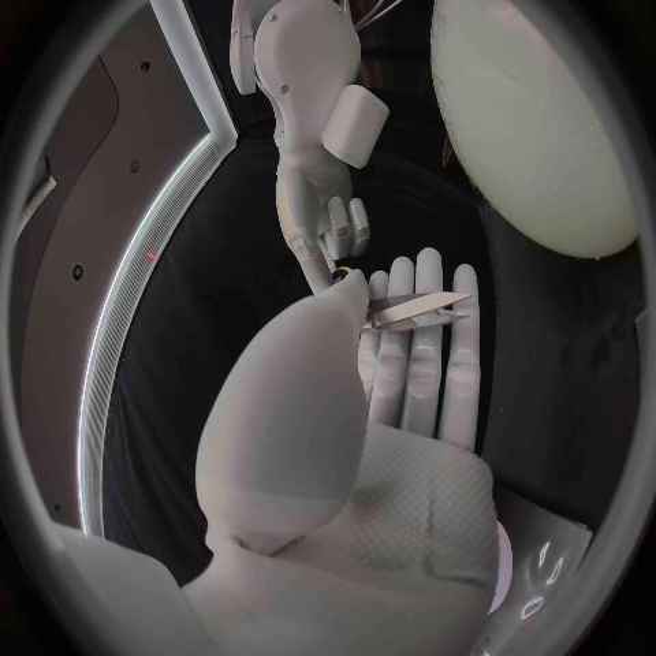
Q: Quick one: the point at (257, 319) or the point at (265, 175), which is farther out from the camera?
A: The point at (265, 175)
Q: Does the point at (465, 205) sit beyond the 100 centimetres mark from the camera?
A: No
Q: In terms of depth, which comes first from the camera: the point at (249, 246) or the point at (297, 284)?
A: The point at (297, 284)
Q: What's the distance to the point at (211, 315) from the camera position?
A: Roughly 65 centimetres
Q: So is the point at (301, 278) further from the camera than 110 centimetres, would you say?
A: No
